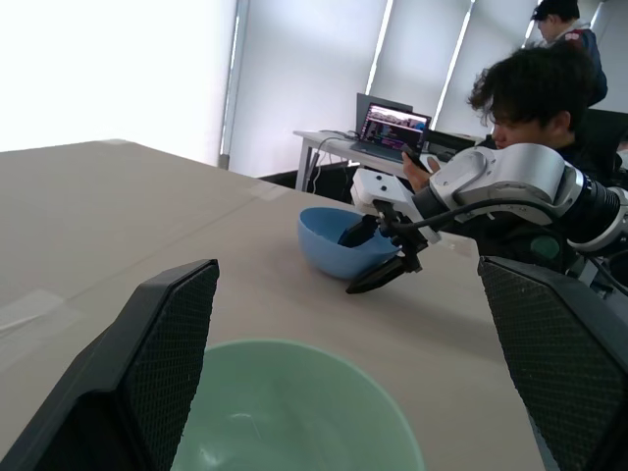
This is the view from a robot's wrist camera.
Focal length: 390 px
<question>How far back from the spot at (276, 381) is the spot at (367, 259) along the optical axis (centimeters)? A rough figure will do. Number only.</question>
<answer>16</answer>
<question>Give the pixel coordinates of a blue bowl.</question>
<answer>(329, 257)</answer>
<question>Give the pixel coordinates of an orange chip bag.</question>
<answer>No orange chip bag visible</answer>
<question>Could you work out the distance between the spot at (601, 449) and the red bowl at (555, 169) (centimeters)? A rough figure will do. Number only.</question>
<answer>No red bowl visible</answer>
